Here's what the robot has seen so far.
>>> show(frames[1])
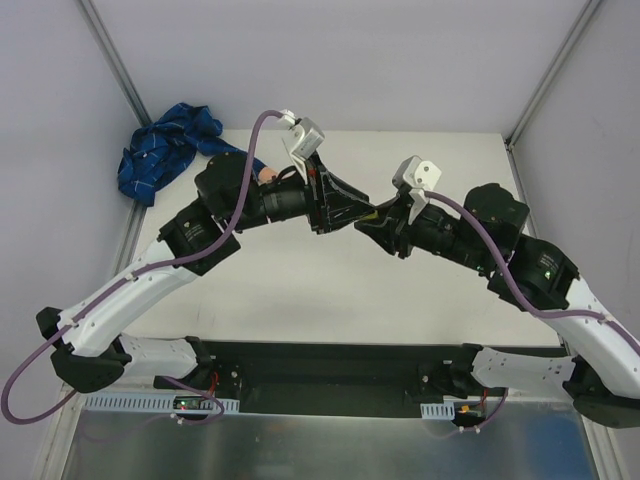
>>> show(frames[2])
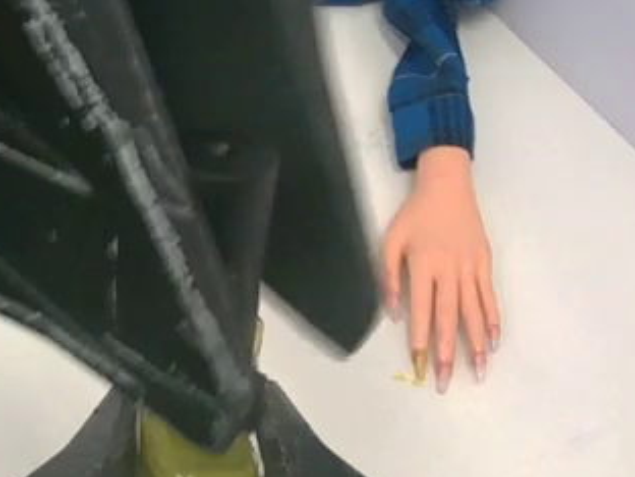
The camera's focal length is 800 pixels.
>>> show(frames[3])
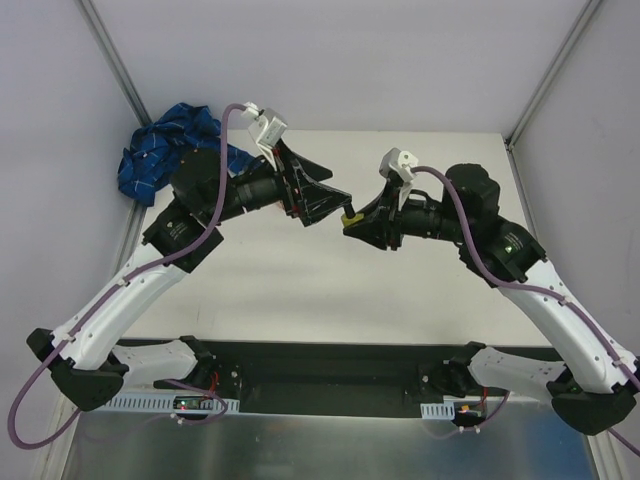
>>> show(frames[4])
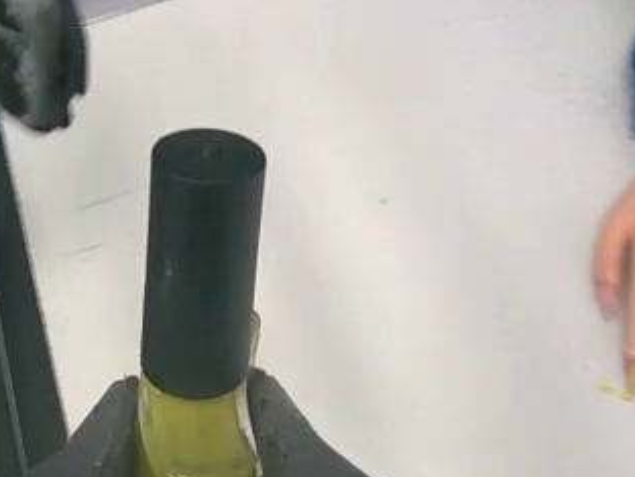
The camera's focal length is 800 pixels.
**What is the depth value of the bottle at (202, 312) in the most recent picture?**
10.7 centimeters.

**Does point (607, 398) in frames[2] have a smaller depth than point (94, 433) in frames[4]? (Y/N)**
N.

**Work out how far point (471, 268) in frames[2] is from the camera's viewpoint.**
66.1 centimeters.

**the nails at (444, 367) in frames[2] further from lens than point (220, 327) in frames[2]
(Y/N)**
Y.

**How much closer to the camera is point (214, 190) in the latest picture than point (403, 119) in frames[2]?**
64.5 centimeters.

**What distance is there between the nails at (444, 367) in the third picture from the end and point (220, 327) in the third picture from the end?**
54.6 centimeters.

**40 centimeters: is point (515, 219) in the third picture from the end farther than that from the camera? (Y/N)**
Y.

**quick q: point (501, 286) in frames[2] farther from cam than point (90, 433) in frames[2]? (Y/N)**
Y.

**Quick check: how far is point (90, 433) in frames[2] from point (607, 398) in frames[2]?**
61.3 centimeters.

